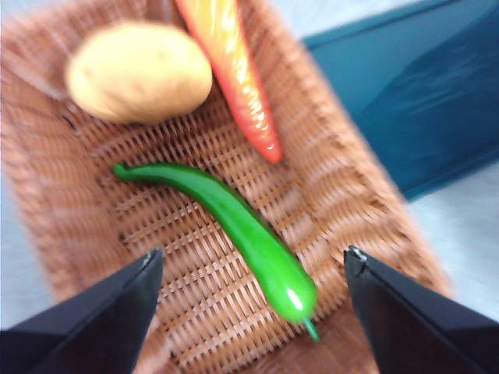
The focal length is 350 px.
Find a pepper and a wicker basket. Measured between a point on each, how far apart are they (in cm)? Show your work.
Pepper: pixel (235, 226), depth ≈ 23.3 cm
Wicker basket: pixel (343, 202), depth ≈ 24.6 cm
Offset across the image ≈ 7.6 cm
Depth offset = 24.6 - 23.3 = 1.3 cm
Total distance = √(offset across the image² + depth offset²) = √(7.6² + 1.3²) = 7.7 cm
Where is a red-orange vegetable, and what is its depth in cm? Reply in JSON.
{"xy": [235, 70], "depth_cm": 25.1}
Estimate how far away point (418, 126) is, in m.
0.312
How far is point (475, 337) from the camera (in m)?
0.068
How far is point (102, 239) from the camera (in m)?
0.232
